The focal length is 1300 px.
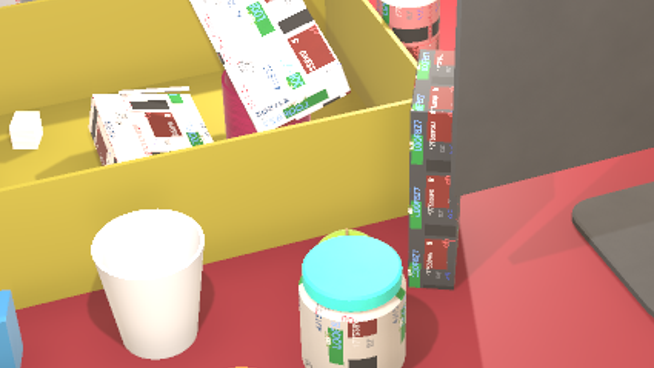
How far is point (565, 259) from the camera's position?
111.5cm

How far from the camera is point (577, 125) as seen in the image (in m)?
0.990

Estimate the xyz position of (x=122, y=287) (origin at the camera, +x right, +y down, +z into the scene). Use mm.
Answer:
(-152, 77, 975)

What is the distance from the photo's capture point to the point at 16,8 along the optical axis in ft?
4.108

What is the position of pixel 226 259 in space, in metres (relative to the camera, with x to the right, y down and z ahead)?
(-0.086, 0.065, 1.126)

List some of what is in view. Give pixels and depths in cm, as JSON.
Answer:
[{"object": "box", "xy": [433, 174], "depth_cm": 101.8}]

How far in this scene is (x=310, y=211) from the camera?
112.9 centimetres

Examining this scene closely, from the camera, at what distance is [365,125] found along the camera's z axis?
1.096 m

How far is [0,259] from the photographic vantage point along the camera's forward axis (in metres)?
1.047

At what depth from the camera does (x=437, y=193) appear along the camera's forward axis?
1.028 m

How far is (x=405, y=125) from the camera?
1111 millimetres
